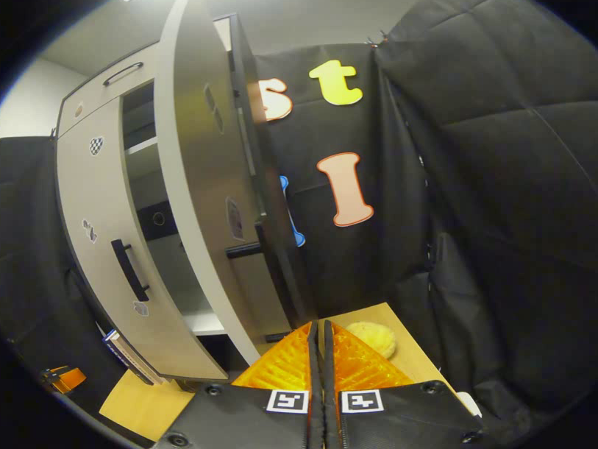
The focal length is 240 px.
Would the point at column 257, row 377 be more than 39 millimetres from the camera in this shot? yes
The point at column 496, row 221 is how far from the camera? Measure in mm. Close to 487 millimetres.
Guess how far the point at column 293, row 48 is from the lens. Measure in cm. About 80.4 centimetres.
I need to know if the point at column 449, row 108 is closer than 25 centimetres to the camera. no
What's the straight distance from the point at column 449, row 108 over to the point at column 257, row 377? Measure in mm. It's about 805 millimetres.
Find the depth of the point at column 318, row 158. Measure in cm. Looks like 87.1 centimetres.
